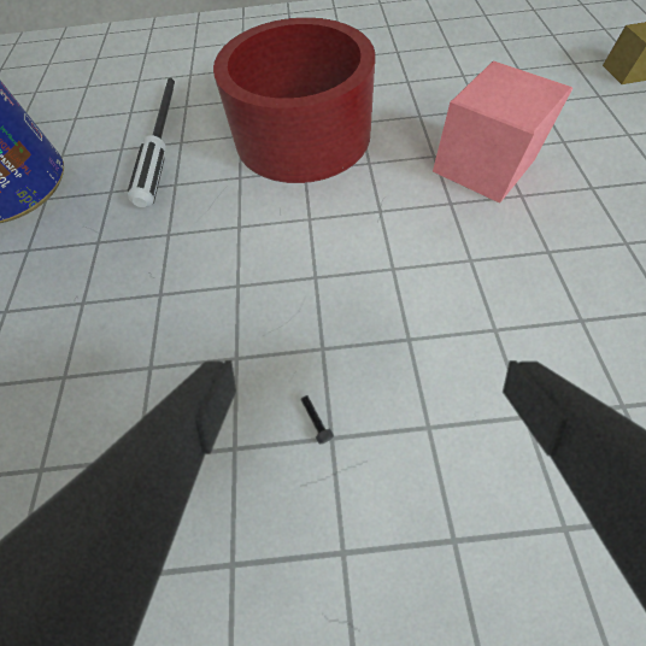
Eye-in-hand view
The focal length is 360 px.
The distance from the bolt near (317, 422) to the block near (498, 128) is 16.7 centimetres.
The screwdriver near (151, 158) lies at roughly 22.7 centimetres from the camera.
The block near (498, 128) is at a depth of 18.0 centimetres.
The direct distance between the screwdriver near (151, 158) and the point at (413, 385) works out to 20.7 centimetres.
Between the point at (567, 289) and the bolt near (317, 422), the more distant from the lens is the point at (567, 289).
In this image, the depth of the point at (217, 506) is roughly 14.6 centimetres.
